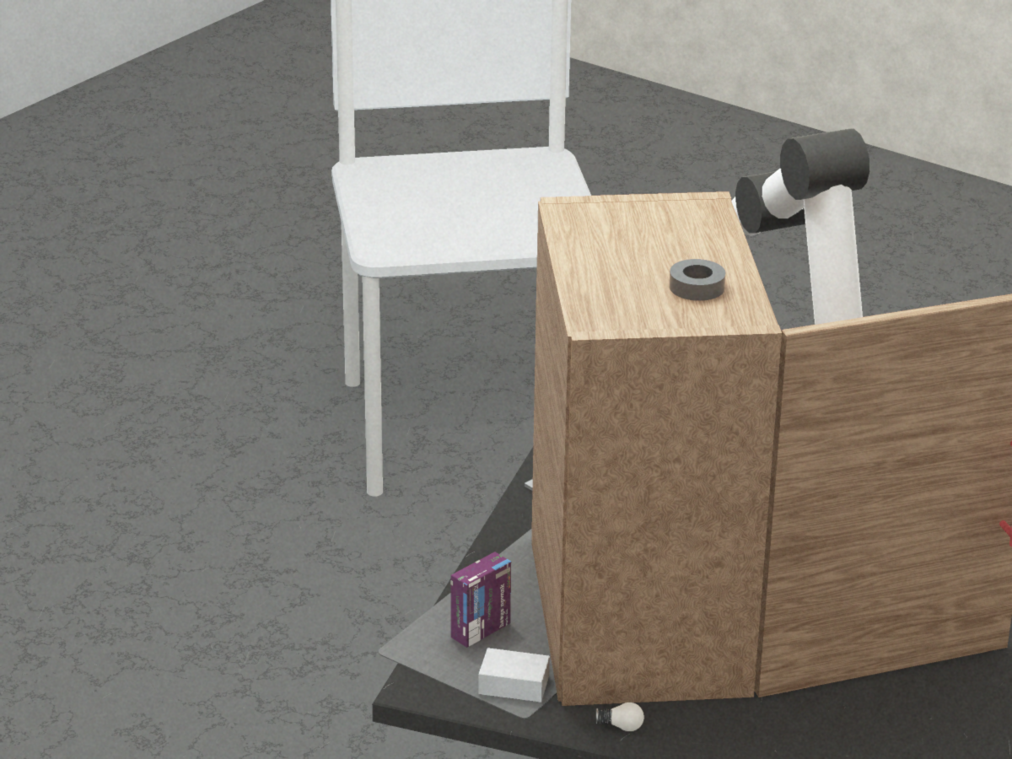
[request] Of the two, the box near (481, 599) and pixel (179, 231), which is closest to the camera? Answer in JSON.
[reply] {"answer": "box near (481, 599)"}
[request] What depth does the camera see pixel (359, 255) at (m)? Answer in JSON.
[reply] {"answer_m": 4.1}
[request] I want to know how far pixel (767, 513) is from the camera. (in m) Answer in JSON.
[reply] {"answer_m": 2.7}
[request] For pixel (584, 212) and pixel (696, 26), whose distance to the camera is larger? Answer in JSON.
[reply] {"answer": "pixel (696, 26)"}
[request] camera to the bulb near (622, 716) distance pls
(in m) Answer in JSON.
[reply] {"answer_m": 2.7}
